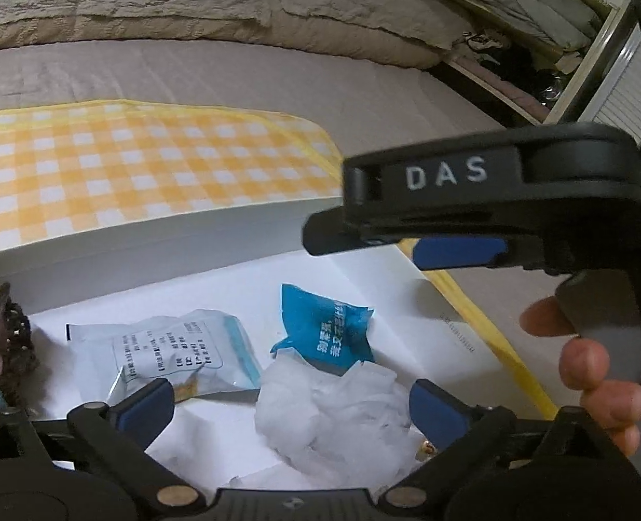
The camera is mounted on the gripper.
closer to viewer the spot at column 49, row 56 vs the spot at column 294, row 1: spot at column 49, row 56
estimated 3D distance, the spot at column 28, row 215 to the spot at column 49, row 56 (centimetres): 39
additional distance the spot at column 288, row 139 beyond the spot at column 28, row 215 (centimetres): 23
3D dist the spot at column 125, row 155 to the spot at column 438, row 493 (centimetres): 35
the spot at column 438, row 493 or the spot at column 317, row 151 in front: spot at column 438, row 493
